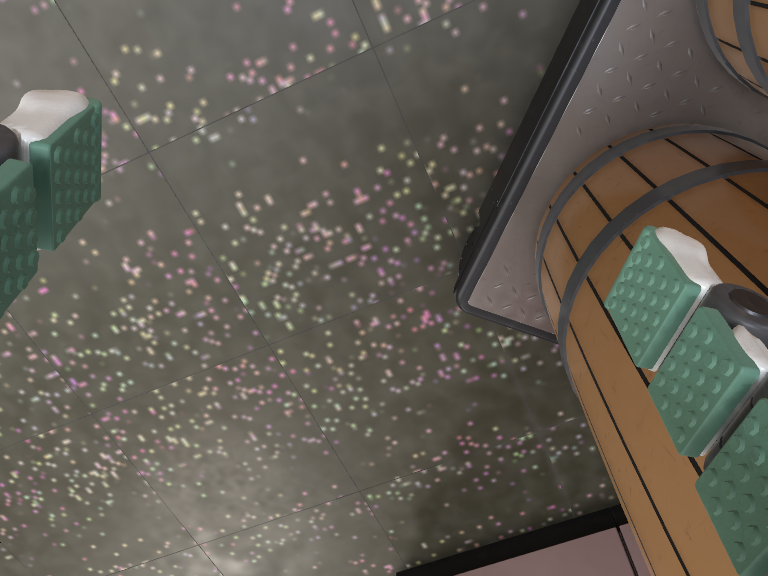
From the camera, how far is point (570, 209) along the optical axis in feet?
2.87

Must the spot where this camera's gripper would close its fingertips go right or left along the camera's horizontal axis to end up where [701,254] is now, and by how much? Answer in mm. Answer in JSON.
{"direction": "right", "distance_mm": 69}

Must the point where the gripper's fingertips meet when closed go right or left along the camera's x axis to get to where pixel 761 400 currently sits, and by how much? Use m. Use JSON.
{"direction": "right", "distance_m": 0.061}

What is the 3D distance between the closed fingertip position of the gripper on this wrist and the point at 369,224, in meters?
1.00

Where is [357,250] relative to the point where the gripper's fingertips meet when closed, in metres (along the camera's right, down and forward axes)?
(-0.044, -0.047, 1.020)

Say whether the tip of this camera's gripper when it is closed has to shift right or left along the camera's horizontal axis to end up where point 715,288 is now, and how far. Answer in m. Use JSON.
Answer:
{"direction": "right", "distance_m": 0.066}

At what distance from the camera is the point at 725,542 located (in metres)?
0.11

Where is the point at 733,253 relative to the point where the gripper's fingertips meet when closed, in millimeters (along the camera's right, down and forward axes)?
(303, -13, 437)

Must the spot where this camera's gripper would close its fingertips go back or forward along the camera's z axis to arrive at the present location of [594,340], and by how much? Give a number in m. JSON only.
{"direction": "forward", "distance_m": 0.545}

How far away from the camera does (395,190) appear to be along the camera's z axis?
1118 mm

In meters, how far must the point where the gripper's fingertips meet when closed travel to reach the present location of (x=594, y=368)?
0.58

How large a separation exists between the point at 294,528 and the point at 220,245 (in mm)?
682

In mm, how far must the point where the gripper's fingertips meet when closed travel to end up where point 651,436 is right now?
478

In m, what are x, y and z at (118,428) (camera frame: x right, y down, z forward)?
(-0.528, 0.279, 1.350)

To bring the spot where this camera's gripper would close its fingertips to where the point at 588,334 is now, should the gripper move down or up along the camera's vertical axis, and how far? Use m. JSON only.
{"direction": "down", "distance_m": 0.066}

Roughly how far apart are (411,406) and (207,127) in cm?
64.1

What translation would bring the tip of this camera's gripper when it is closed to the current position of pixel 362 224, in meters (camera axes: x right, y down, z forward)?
(-0.035, -0.090, 0.998)

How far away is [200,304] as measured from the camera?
47.95 inches

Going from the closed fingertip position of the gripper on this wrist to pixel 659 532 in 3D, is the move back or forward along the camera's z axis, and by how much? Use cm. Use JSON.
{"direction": "forward", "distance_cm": 37.4}

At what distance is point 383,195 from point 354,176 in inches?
2.26
